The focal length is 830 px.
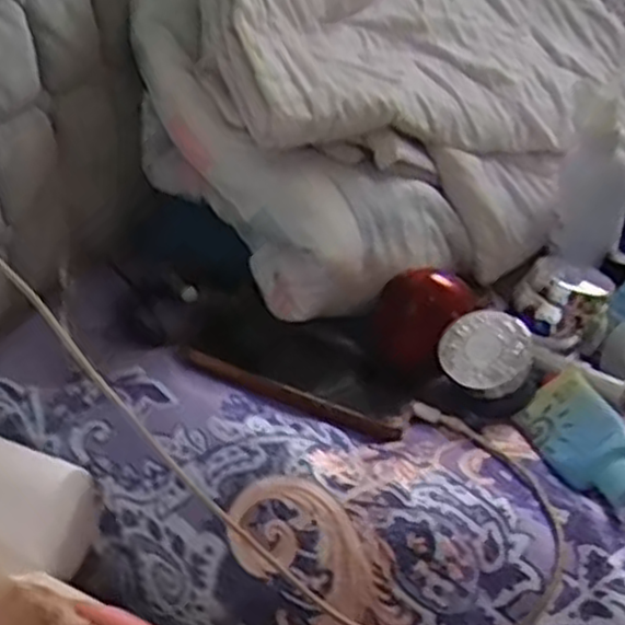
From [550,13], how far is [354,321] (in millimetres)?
442

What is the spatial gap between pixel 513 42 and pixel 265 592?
1.894ft

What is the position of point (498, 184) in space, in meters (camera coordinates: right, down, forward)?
(0.153, -0.106, 0.712)

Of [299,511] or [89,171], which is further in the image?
[89,171]

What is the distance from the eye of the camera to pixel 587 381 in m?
0.569

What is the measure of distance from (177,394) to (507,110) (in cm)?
40.1

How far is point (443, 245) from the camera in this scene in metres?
0.663

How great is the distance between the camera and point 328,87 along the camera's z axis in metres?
0.579

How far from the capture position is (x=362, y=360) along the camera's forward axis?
1.980ft

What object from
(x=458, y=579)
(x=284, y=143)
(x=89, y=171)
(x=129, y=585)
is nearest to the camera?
(x=458, y=579)

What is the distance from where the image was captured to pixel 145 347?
55.5 cm

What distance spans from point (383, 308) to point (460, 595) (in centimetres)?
21.6

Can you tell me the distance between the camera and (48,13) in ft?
1.841

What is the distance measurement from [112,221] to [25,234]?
98 mm

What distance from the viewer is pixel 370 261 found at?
1.942 ft

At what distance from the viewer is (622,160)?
0.668 m

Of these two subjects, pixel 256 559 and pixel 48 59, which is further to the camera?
pixel 48 59

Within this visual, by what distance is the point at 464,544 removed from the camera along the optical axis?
1.487ft

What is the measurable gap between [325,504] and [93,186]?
0.311 meters

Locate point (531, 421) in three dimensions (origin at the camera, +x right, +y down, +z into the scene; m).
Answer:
(0.142, 0.072, 0.562)

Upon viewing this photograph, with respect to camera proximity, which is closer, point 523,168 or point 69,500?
point 69,500

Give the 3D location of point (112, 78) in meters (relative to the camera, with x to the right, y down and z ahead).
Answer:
(-0.154, -0.180, 0.628)

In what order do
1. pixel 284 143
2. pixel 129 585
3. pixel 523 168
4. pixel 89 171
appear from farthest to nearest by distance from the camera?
pixel 523 168
pixel 89 171
pixel 284 143
pixel 129 585
